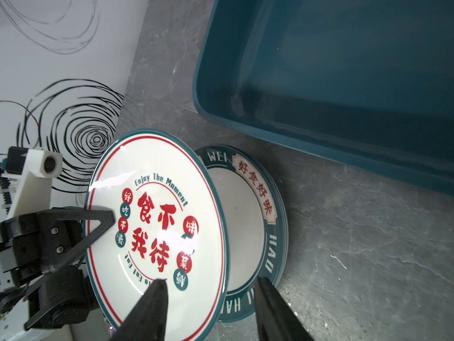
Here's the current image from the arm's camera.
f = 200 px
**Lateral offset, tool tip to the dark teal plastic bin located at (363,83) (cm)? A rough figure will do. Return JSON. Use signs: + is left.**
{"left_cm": -15}

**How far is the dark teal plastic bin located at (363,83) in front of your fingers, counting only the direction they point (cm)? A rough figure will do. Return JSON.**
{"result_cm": 13}

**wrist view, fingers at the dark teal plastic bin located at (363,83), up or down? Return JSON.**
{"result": "up"}

